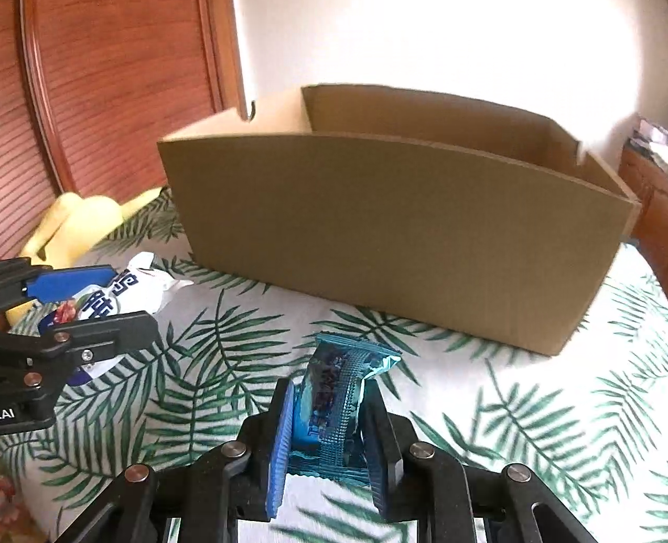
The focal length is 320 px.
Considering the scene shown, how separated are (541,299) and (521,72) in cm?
191.5

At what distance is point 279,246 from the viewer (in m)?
0.217

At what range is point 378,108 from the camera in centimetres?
34.3

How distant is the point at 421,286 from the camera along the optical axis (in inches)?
7.55

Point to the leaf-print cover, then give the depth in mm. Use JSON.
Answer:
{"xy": [570, 430], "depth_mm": 138}

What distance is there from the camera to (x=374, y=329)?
0.694 feet

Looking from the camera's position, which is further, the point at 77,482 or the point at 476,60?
the point at 476,60

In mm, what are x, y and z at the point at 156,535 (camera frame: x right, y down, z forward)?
(-42, 60, 47)

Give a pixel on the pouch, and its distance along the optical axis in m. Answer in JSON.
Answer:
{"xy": [135, 293], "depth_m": 0.136}

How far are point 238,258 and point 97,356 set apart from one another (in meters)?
0.150

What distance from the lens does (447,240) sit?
164 millimetres

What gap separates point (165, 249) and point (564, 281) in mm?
342

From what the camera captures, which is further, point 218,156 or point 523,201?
point 218,156

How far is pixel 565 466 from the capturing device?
0.121m

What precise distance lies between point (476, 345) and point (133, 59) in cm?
109.5

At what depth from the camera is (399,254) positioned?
0.600ft

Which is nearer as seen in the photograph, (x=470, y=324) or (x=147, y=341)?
(x=147, y=341)

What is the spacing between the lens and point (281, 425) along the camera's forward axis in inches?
3.36

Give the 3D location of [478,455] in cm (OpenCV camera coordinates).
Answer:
(7.8, 9.4, 13.8)

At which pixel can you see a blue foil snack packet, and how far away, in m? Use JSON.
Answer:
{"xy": [340, 393], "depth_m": 0.105}
